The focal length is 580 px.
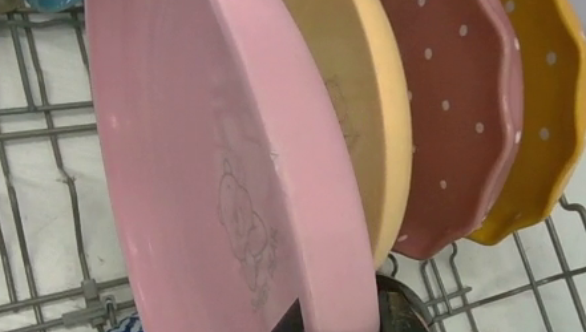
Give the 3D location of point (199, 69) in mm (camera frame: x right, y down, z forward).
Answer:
(-30, -31, 197)

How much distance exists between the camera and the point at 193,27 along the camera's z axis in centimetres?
19.3

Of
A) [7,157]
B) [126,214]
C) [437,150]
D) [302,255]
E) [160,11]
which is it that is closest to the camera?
[302,255]

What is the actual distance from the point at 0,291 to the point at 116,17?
19.7cm

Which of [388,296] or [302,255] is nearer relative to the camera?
[302,255]

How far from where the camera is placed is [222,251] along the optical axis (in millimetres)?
210

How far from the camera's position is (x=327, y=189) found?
0.103 meters

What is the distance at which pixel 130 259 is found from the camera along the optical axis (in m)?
0.262

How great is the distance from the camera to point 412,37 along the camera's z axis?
1.155 feet

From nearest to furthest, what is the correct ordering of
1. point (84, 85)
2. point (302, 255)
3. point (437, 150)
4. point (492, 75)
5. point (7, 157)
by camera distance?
point (302, 255) < point (492, 75) < point (437, 150) < point (7, 157) < point (84, 85)

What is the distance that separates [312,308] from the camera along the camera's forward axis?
0.321ft

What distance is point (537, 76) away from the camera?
320 mm

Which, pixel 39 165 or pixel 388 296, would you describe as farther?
pixel 39 165

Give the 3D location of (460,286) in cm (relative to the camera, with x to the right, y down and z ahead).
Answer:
(13.3, 9.5, 44.1)

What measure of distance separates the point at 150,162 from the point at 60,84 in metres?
0.182

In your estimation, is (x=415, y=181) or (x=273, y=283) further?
(x=415, y=181)

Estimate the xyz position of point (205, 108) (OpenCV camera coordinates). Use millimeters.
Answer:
(-29, -19, 202)

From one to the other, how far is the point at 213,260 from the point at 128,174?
6.4cm

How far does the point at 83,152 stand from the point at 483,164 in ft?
0.811

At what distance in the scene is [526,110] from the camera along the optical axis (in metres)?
0.328

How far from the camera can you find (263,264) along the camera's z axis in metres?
0.182

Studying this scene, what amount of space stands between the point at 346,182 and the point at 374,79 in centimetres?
13.9

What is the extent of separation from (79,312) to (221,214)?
0.583ft
